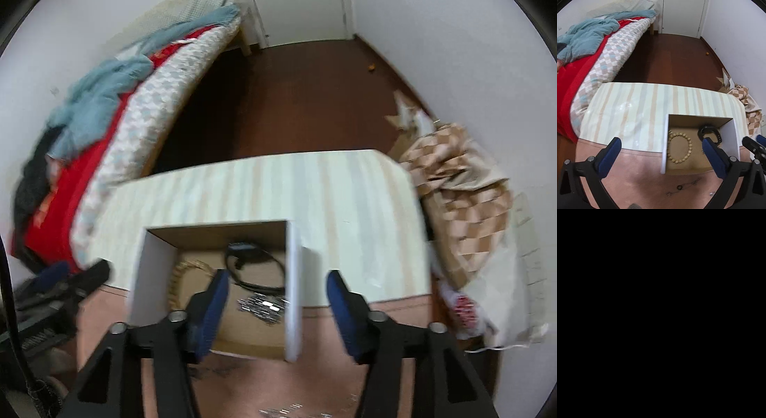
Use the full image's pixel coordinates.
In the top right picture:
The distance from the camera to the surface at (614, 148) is 8.7 centimeters.
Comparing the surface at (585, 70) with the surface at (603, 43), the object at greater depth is the surface at (603, 43).
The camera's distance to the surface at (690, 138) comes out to 23.9 centimeters.
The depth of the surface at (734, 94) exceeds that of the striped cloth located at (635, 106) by 29.5 centimeters.
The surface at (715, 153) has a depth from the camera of 7.4 centimeters.
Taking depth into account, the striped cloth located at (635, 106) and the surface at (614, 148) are 20.7 centimeters apart.
